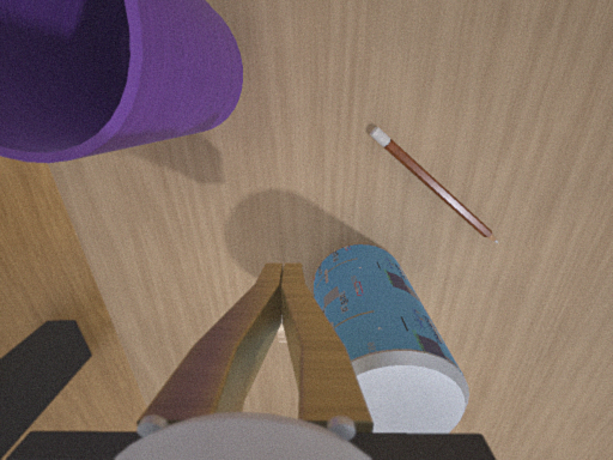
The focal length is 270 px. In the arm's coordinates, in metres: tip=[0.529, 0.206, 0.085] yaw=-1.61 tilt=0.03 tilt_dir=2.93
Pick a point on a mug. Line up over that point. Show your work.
Mug: at (87, 74)
Spot straight below the gripper: (293, 216)
Gap right in the picture ≈ -0.102 m
Gap up in the picture ≈ 0.091 m
Picture right, in the arm's axes = (cos(yaw), sin(yaw)) = (cos(-1.61), sin(-1.61)) = (-0.039, -0.999)
Picture up, in the arm's axes = (-sin(yaw), cos(yaw)) = (0.999, -0.039)
Move = gap right · picture right + gap up · picture up = -0.102 · (-0.039, -0.999) + 0.091 · (0.999, -0.039) = (0.095, 0.098) m
New position = tip + move = (0.529, 0.206) + (0.095, 0.098) = (0.624, 0.304) m
Distance to move = √(0.095² + 0.098²) = 0.136 m
Lined up to begin with (within 0.02 m)? 0.136 ≥ 0.02, so no
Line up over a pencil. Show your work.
Pencil: at (431, 182)
Spot straight below the gripper: (293, 216)
Gap right in the picture ≈ 0.097 m
Gap up in the picture ≈ 0.028 m
Picture right, in the arm's axes = (cos(yaw), sin(yaw)) = (cos(-1.61), sin(-1.61)) = (-0.039, -0.999)
Picture up, in the arm's axes = (-sin(yaw), cos(yaw)) = (0.999, -0.039)
Move = gap right · picture right + gap up · picture up = 0.097 · (-0.039, -0.999) + 0.028 · (0.999, -0.039) = (0.024, -0.098) m
New position = tip + move = (0.529, 0.206) + (0.024, -0.098) = (0.553, 0.108) m
Distance to move = √(0.024² + (-0.098)²) = 0.101 m
Lined up to begin with (within 0.02 m)? 0.101 ≥ 0.02, so no
